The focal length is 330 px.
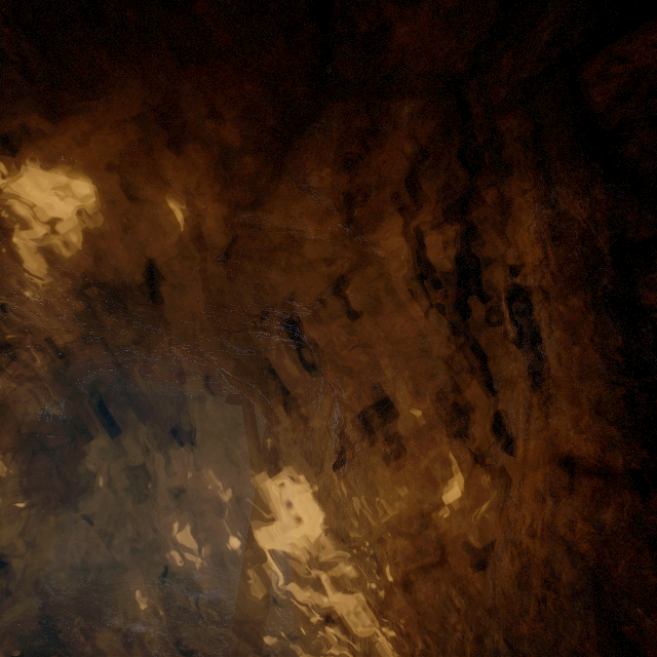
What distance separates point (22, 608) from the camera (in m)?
6.15

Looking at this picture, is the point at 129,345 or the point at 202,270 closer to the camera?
the point at 202,270

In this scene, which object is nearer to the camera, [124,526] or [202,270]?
[202,270]

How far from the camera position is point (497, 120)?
4.25ft

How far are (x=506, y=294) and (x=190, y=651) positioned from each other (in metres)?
7.46

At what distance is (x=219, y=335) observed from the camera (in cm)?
419

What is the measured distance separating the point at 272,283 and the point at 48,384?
555 cm

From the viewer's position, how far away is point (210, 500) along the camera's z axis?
9.80 metres

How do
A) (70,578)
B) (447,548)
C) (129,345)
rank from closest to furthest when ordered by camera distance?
1. (447,548)
2. (129,345)
3. (70,578)

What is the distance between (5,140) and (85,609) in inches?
326

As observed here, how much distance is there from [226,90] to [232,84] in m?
0.03

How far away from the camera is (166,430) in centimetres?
1002

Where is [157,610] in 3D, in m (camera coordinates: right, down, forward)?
(-3.36, 5.54, 6.45)

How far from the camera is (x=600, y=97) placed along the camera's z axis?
1.09 m

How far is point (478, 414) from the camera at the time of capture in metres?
2.14

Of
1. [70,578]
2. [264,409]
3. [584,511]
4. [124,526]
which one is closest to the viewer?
[584,511]

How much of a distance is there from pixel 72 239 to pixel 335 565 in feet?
12.6

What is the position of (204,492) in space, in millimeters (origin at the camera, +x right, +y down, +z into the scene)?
(-3671, 4860, 9750)

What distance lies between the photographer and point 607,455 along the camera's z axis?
123 centimetres

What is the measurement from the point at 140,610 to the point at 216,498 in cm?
338

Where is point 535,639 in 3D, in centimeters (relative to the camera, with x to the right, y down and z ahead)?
(83, 125, 132)

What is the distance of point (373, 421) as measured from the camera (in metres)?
2.94

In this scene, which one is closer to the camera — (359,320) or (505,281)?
(505,281)
